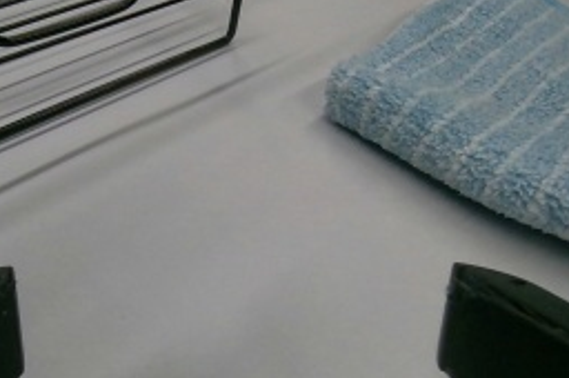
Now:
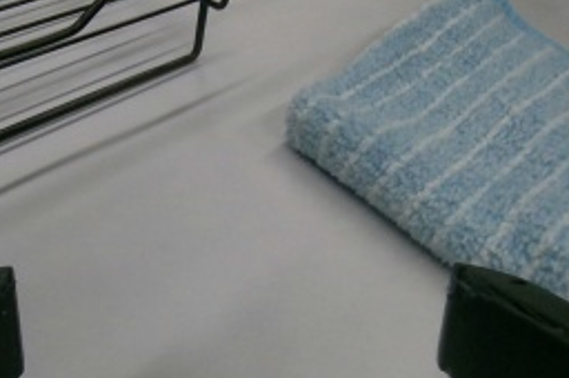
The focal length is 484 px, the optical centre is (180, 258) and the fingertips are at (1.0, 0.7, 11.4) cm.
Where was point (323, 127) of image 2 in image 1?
[364, 94]
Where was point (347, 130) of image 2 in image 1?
[389, 94]
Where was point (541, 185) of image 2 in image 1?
out of view
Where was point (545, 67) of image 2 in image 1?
out of view
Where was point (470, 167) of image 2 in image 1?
[513, 125]
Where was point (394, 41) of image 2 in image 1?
[427, 16]
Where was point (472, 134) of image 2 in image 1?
[510, 99]
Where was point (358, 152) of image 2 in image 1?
[401, 114]
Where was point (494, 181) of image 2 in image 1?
[540, 135]
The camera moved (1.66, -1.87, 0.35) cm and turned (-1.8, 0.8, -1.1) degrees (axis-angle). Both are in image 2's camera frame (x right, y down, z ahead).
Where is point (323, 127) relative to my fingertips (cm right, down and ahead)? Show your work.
Match in image 1: (364, 94)
Lens distortion: small
With the camera's turn undone = (364, 94) rotated by (1.8, -0.8, 1.1) degrees = (362, 81)
Shift in y = 81 - 127 = -46 px
Pixels from centre = 81 - 258 = -177 px
Depth = (focal length * move down - pixels from centre * move ahead) / shift = (484 * (-1.87) - (-177) * 0.35) / (-46) = (-905.08 - (-61.95)) / (-46) = -843.13 / (-46) = 18.3 cm
Right of the camera = (x - centre x) * depth / focal length = (323 - 180) * 18.3 / 484 = 5.4 cm
Down from the camera = (y - centre y) * depth / focal length = (127 - 258) * 18.3 / 484 = -5.0 cm
Offset = (right, down, depth) - fingertips = (5.4, -5.0, 18.3) - (1.0, 0.7, 11.4) = (4.4, -5.7, 6.9) cm
Between the fingers? no
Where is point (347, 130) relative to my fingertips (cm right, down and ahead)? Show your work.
Match in image 1: (389, 94)
Lens distortion: small
With the camera's turn undone = (389, 94) rotated by (1.8, -0.8, 1.1) degrees = (387, 82)
Shift in y = 82 - 130 = -48 px
Pixels from centre = 82 - 258 = -176 px
Depth = (focal length * move down - pixels from centre * move ahead) / shift = (484 * (-1.87) - (-176) * 0.35) / (-48) = (-905.08 - (-61.6)) / (-48) = -843.48 / (-48) = 17.6 cm
Right of the camera = (x - centre x) * depth / focal length = (347 - 180) * 17.6 / 484 = 6.1 cm
Down from the camera = (y - centre y) * depth / focal length = (130 - 258) * 17.6 / 484 = -4.7 cm
Offset = (right, down, depth) - fingertips = (6.1, -4.7, 17.6) - (1.0, 0.7, 11.4) = (5.1, -5.4, 6.2) cm
Between the fingers? no
